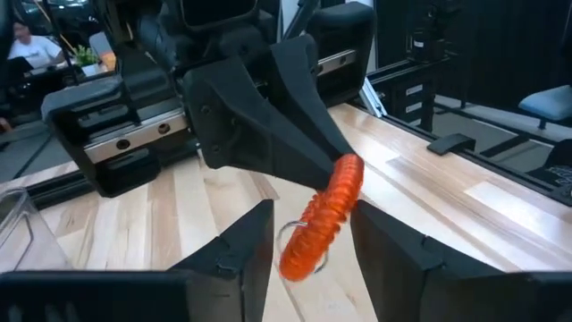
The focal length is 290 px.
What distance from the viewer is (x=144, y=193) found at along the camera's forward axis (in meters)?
0.461

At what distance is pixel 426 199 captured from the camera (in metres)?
0.325

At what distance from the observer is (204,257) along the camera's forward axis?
0.208 ft

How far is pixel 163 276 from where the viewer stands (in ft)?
0.115

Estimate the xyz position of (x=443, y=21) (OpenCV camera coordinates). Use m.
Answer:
(0.327, -0.299, 0.601)

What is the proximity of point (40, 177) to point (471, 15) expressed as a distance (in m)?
2.412

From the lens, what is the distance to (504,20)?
177.0 cm

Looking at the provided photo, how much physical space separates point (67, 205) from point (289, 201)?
38.7cm

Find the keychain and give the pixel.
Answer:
(321, 219)

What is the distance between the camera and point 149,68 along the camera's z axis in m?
0.164

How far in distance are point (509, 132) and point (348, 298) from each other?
7.079 ft

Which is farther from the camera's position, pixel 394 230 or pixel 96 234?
pixel 96 234

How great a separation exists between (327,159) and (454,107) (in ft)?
8.365

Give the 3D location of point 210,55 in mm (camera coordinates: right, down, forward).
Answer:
(-43, -60, 161)

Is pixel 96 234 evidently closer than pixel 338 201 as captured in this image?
No

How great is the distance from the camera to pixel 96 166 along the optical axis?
15.7 centimetres

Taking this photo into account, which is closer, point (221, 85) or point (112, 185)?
point (221, 85)

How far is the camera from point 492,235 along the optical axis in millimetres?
269
